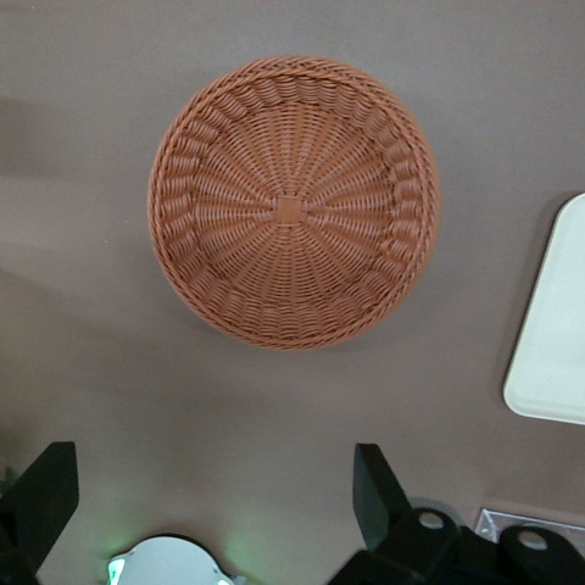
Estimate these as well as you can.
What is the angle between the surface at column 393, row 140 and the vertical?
26°
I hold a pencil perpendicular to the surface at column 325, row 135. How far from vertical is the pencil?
1°
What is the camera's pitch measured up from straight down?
16°
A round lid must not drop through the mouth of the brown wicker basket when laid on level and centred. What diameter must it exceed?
10.8 inches
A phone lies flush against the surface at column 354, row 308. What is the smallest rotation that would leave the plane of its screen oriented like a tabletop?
56°
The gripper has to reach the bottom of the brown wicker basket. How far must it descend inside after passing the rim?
1.9 inches
